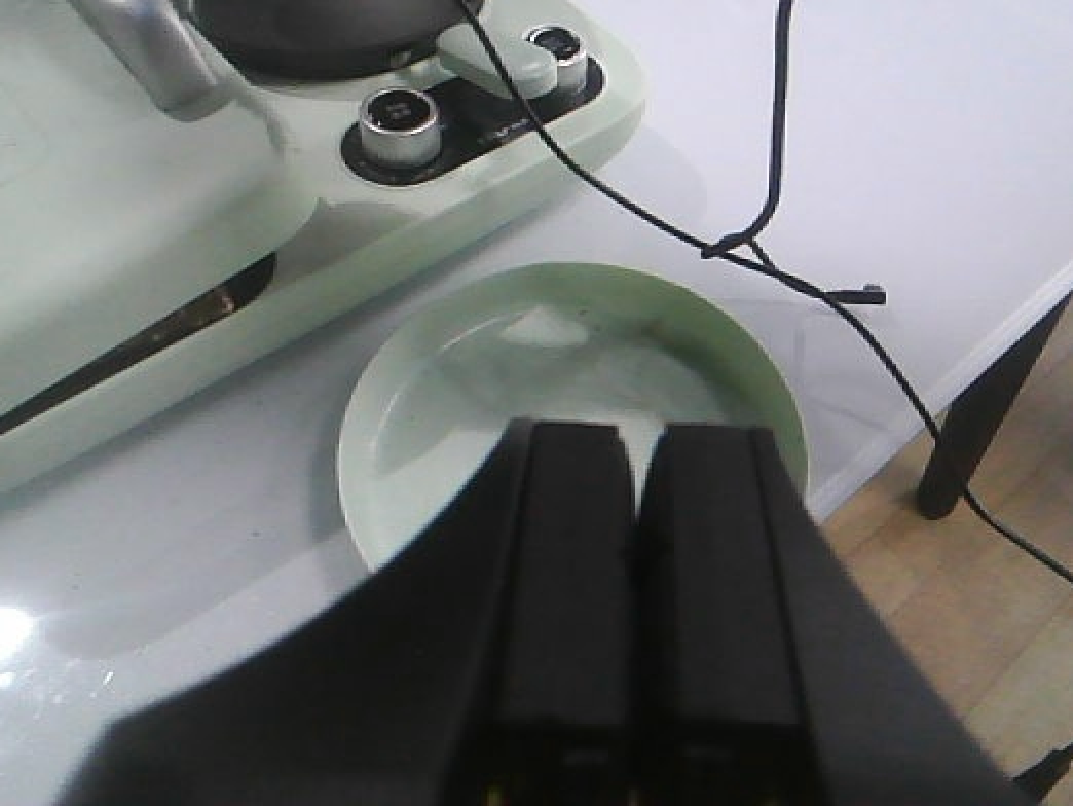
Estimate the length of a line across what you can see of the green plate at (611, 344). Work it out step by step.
Actual span ≈ 17.9 cm
Opposite edges: (342, 436), (769, 360)
Apparent span = sqrt((769 - 342)^2 + (436 - 360)^2) = 434 px
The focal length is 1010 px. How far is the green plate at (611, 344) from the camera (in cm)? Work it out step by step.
Depth = focal length * actual span / apparent span = 1010 * 17.9 / 434 = 41.7 cm
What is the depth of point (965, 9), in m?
0.664
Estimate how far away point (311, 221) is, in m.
0.409
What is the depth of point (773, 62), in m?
0.595
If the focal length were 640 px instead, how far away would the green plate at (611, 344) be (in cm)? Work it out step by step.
Depth = focal length * actual span / apparent span = 640 * 17.9 / 434 = 26.4 cm
